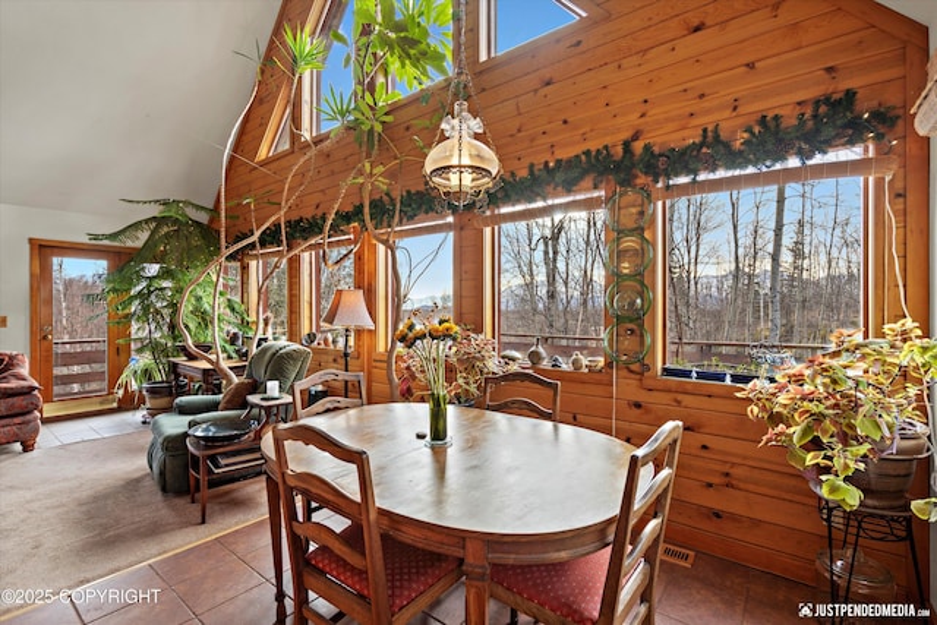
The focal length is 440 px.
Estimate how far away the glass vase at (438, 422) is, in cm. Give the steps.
Edge pixels: (437, 392), (439, 445)
Actual size ≈ 22.0 cm
Size in the image = √((439 - 437)² + (445 - 392)²) = 53 px
Depth = focal length × actual size / size in the image = 440 × 22.0 / 53 = 182.6 cm
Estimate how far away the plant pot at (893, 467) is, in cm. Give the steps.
Edge pixels: (922, 435), (864, 506)
Actual size ≈ 34.1 cm
Size in the image = √((922 - 864)² + (506 - 435)²) = 92 px
Depth = focal length × actual size / size in the image = 440 × 34.1 / 92 = 163.1 cm
